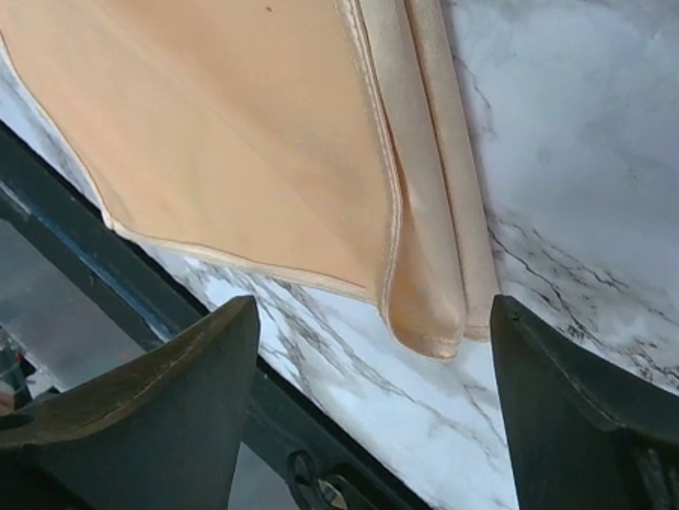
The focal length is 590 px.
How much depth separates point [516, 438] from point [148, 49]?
I'd say 4.3 inches.
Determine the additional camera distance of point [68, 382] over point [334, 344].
Approximately 19.3 inches.
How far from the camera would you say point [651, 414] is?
2.8 inches, roughly.
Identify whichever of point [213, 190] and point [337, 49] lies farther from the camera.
Probably point [213, 190].
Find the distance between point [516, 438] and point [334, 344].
Just about 6.7 inches.
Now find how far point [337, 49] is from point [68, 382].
About 28.5 inches apart.
